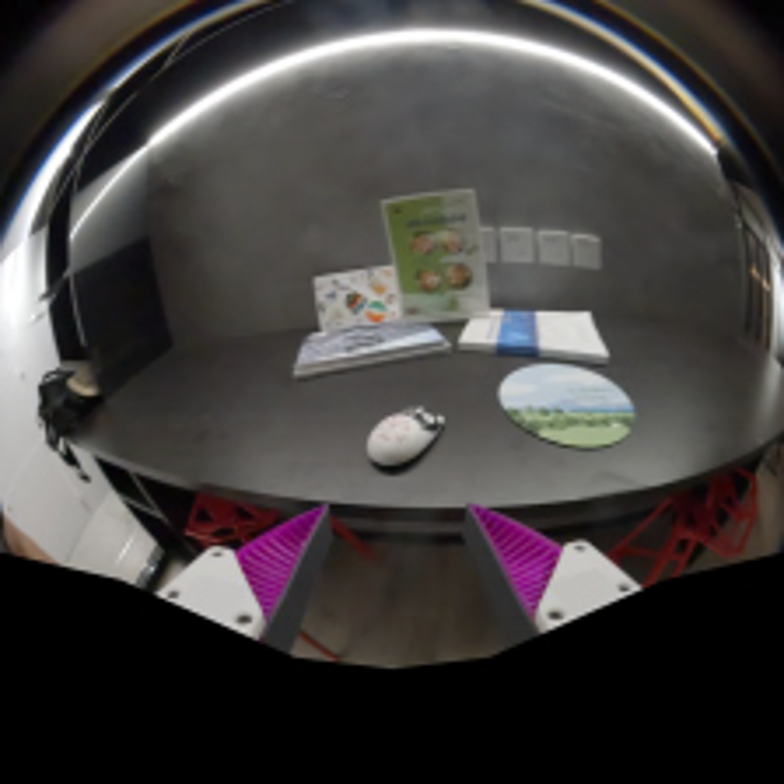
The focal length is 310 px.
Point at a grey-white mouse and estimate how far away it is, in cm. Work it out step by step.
Pixel: (404, 435)
Opposite edges: (384, 417), (421, 454)
Apparent size = sqrt((421 - 384)^2 + (454 - 417)^2) = 52 px
Real size: about 6.1 cm
Distance = focal length * real size / apparent size = 310 * 6.1 / 52 = 36.4 cm
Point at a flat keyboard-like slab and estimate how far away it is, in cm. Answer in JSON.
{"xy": [369, 348], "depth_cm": 62.2}
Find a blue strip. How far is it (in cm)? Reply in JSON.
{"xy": [533, 337], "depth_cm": 55.8}
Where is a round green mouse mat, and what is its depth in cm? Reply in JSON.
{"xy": [568, 407], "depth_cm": 38.0}
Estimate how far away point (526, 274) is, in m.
0.700
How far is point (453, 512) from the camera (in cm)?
27.6
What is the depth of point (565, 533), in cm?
115.3
